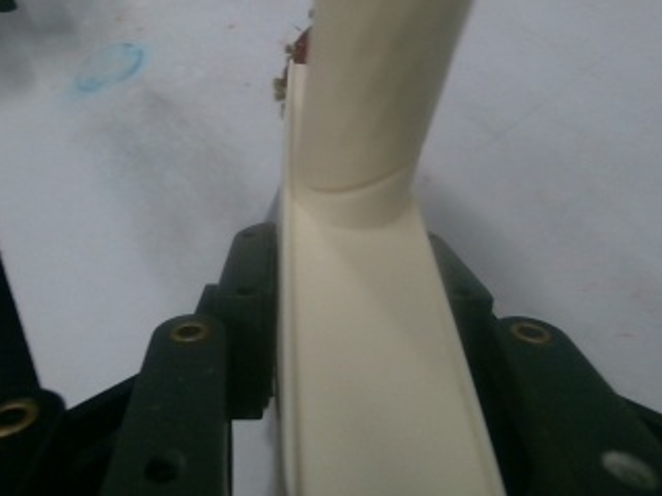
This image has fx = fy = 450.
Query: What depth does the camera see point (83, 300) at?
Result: 0.197 metres from the camera.
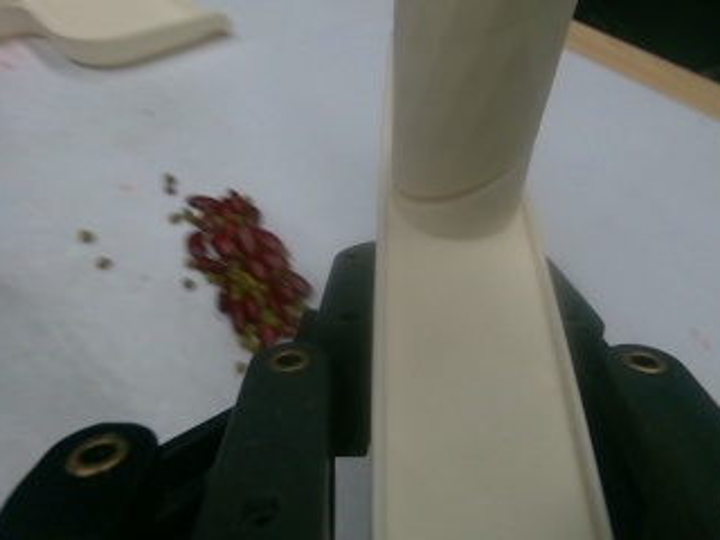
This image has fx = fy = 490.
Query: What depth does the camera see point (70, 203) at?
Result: 0.239 metres from the camera.
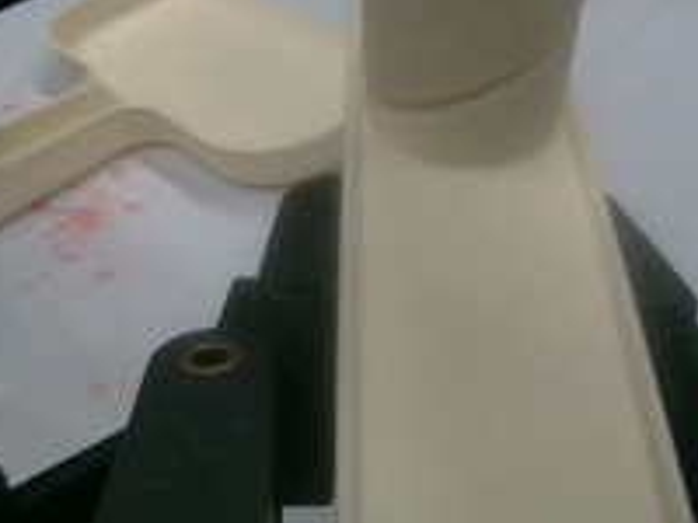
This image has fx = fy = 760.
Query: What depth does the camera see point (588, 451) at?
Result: 0.069 metres from the camera.
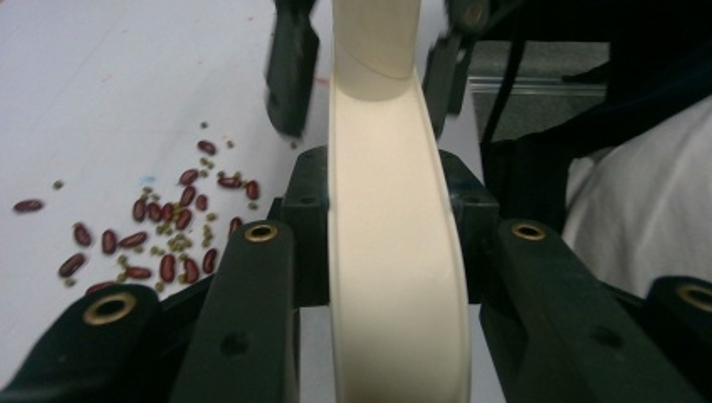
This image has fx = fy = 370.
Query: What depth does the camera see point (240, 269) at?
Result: 0.065 metres from the camera.
